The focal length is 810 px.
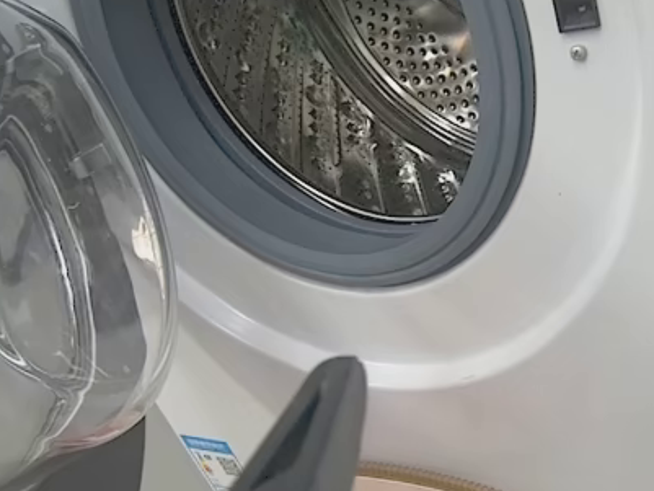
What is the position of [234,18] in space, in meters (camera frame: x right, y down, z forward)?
(-0.072, -0.183, 0.675)

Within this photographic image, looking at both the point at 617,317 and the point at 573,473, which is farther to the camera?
the point at 573,473

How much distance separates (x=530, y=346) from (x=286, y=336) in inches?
8.42

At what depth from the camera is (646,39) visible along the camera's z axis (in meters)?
0.34

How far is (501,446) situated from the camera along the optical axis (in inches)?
21.63

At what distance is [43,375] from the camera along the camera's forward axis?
387mm

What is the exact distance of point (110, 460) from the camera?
0.47m

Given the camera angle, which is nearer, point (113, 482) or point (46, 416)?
point (46, 416)

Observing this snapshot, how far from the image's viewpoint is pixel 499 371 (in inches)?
20.09

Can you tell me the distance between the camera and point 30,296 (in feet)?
1.29

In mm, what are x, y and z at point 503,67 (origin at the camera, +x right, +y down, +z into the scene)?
(91, -93, 409)

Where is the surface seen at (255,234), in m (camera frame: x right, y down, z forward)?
(-0.049, -0.008, 0.597)

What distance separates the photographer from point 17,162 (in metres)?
0.41

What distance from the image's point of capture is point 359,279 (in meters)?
0.56

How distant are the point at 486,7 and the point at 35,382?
0.898 feet

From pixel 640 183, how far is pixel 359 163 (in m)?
0.35

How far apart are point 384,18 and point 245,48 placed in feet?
0.52

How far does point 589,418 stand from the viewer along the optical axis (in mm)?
488

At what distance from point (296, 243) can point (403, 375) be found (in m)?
0.12

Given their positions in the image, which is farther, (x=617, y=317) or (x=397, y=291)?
(x=397, y=291)

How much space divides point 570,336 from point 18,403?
28.7cm
